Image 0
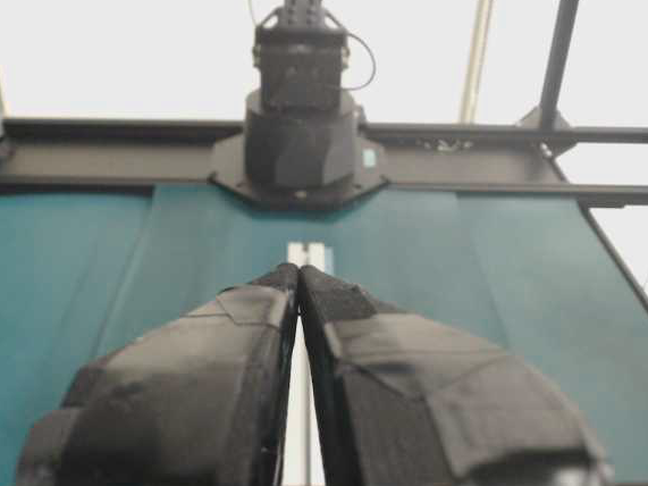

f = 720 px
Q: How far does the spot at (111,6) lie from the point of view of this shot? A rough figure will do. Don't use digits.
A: one hundred two centimetres
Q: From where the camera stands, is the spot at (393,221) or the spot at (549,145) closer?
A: the spot at (393,221)
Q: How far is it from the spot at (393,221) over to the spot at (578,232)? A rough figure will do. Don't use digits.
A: nineteen centimetres
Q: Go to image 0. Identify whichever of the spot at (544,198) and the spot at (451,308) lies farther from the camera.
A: the spot at (544,198)
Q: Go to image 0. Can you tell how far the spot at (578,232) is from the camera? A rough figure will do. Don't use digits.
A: seventy-five centimetres
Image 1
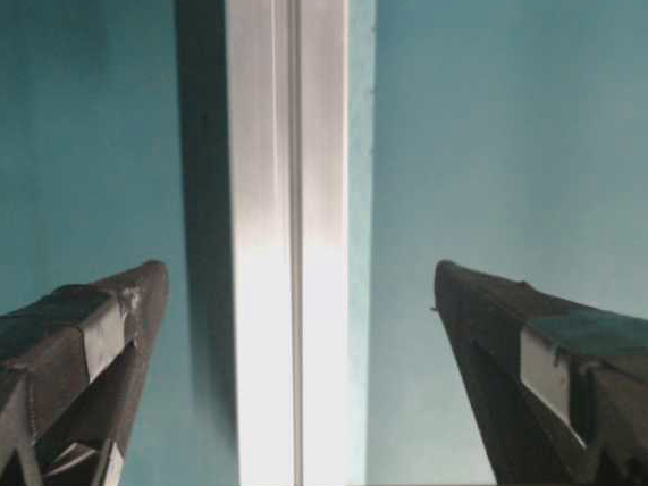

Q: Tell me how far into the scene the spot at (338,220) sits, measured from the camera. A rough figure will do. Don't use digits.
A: twenty centimetres
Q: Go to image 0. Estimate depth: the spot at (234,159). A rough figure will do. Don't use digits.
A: eighty-five centimetres
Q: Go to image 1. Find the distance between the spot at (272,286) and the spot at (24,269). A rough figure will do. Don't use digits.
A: eight centimetres
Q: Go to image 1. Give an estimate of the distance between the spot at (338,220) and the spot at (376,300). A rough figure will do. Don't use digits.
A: four centimetres
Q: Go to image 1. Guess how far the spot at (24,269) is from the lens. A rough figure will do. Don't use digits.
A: twenty-two centimetres
